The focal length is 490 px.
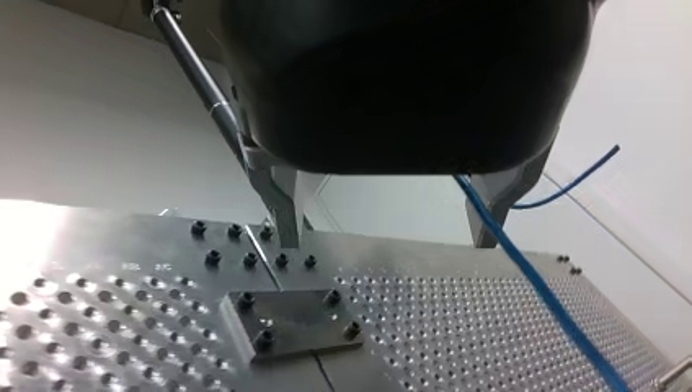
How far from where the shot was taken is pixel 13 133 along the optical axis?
4.501ft

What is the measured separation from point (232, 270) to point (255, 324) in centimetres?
5.1

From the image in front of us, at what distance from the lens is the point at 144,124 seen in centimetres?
180.7

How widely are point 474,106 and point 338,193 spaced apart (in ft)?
6.308

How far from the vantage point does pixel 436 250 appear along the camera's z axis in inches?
22.83

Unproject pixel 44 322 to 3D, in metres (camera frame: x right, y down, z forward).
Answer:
(-0.144, 0.052, 0.233)

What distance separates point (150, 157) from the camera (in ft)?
5.485

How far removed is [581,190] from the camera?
136.4cm

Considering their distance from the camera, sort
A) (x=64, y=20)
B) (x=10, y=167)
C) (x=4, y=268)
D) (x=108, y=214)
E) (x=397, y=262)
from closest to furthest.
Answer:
(x=4, y=268)
(x=108, y=214)
(x=397, y=262)
(x=10, y=167)
(x=64, y=20)

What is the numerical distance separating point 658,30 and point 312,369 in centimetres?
140.6

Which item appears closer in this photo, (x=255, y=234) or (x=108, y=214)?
(x=108, y=214)

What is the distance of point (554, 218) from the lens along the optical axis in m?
1.393

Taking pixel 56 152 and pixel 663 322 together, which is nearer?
pixel 663 322

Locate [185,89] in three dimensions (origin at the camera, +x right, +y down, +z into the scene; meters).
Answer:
(-0.747, -0.550, 2.235)

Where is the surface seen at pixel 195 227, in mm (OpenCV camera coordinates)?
(-110, 11, 348)

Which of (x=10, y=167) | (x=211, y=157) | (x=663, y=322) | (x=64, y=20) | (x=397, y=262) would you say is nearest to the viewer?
(x=397, y=262)

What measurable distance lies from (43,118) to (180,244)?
1.459 meters

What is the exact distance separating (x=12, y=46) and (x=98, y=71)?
0.289m

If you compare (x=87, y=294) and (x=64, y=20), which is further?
(x=64, y=20)

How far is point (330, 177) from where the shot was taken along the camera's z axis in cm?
203.9

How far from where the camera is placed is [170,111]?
1.996m

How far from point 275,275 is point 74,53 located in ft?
6.451

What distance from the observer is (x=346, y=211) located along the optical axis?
195.7 centimetres
